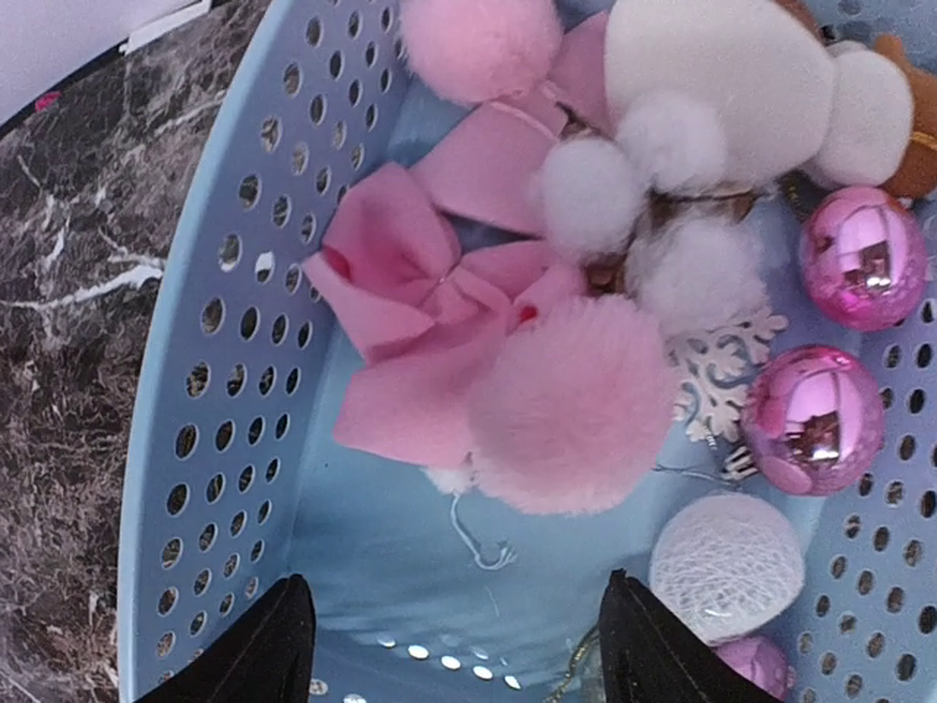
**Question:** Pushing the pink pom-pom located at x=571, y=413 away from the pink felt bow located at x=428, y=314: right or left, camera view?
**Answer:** right

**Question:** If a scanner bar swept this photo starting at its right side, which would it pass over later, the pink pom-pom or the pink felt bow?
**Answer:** the pink felt bow

